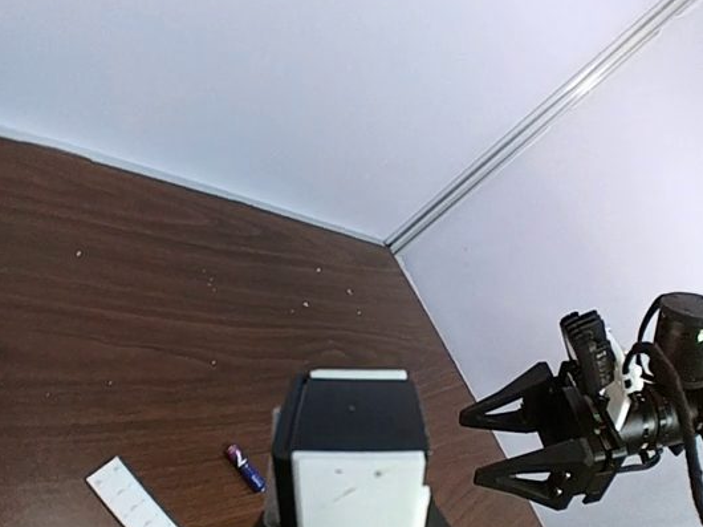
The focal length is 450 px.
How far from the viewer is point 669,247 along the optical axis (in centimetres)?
61.4

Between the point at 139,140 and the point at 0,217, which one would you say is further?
the point at 139,140

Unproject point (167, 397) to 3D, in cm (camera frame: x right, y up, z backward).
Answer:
(-14.4, -10.5, -32.0)

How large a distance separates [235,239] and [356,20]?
298mm

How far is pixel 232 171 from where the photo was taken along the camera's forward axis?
569 millimetres

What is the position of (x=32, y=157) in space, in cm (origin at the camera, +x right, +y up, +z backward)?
(-31.3, 10.7, -35.4)

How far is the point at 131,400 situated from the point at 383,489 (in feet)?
0.97

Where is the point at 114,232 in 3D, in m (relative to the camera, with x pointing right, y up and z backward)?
(-0.225, 0.030, -0.383)

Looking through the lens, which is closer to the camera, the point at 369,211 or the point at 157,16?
the point at 157,16

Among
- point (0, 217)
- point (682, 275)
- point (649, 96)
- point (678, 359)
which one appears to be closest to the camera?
point (678, 359)

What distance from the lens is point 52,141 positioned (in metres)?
0.39

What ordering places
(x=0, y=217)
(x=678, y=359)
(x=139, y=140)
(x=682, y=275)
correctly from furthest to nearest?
(x=682, y=275) > (x=139, y=140) > (x=0, y=217) > (x=678, y=359)

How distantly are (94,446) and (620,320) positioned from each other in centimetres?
74.1

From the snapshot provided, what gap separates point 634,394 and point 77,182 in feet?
1.71

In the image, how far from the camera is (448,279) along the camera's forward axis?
0.86 m

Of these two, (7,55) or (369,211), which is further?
(369,211)

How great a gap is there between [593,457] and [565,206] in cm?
59.7

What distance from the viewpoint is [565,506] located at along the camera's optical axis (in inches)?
10.31

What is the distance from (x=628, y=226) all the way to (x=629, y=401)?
51.5 cm

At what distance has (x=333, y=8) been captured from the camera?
445mm

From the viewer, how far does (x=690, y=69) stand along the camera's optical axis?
2.003ft

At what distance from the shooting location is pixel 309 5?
0.43 meters

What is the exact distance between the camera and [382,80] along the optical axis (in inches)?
22.26
